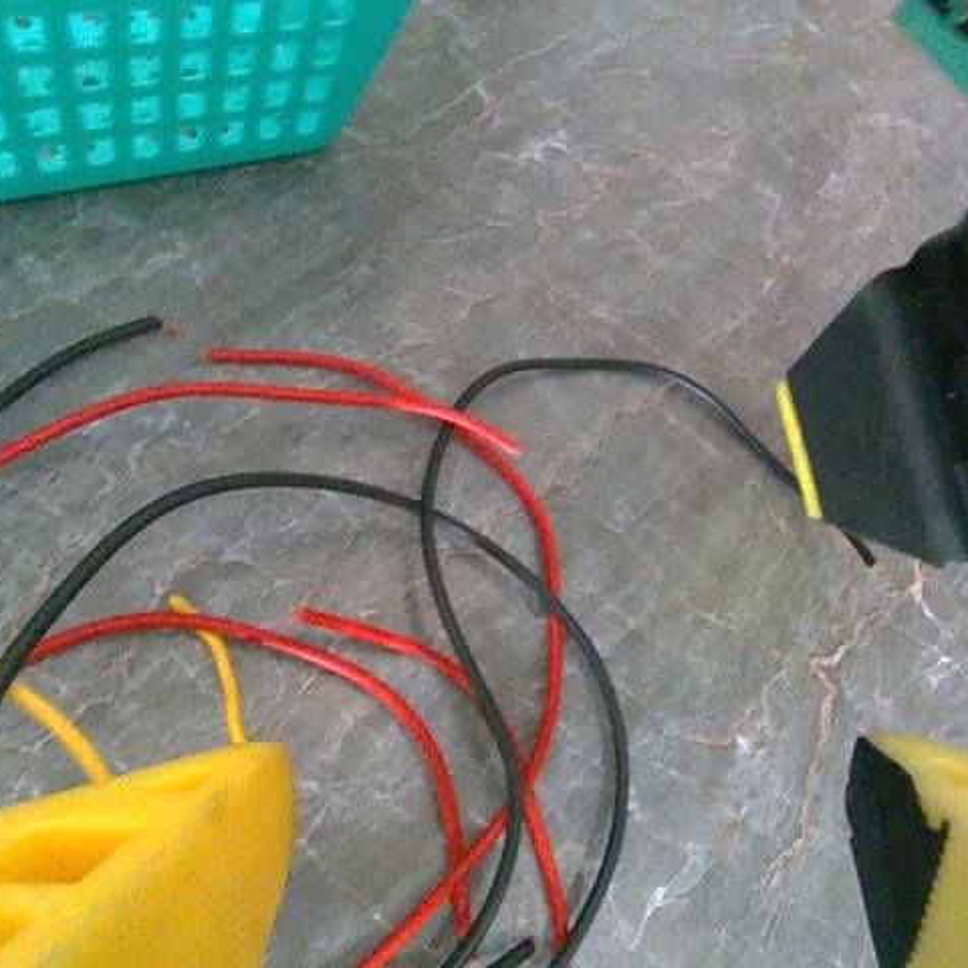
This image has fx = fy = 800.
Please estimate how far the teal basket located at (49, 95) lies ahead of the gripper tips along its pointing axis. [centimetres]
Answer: I'd say 11.4 centimetres.
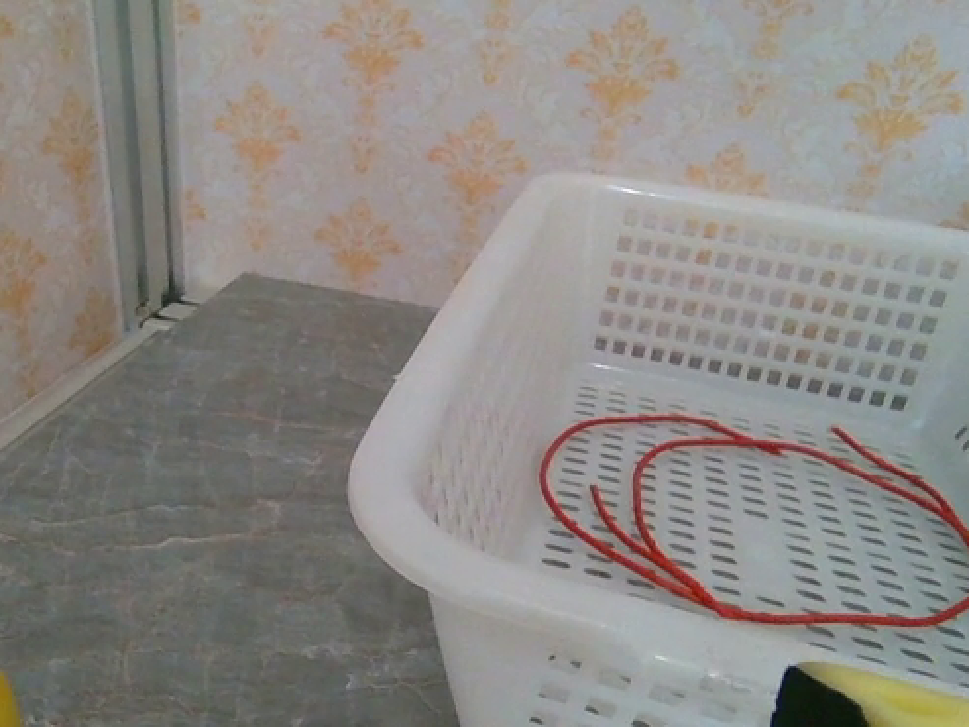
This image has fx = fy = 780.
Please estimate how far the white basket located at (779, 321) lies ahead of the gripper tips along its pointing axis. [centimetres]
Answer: I'd say 32.5 centimetres.
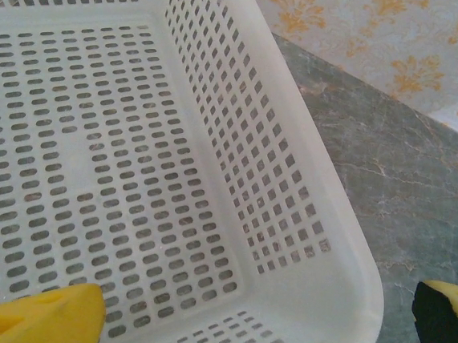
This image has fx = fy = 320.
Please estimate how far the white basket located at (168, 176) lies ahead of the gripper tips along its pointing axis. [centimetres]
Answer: I'd say 15.7 centimetres.
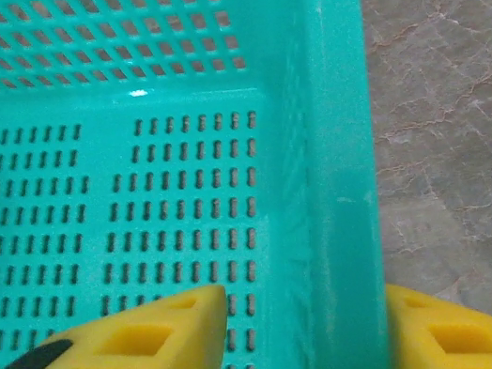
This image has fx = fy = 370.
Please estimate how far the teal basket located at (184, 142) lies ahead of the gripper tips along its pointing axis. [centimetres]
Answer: I'd say 10.9 centimetres.
